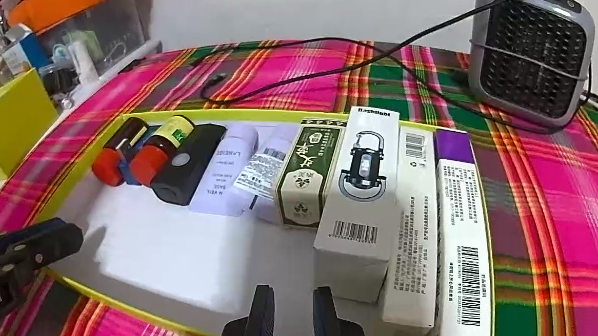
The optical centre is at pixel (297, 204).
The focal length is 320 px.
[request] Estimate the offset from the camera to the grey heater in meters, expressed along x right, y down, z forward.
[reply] [0.203, -0.140, 0.191]
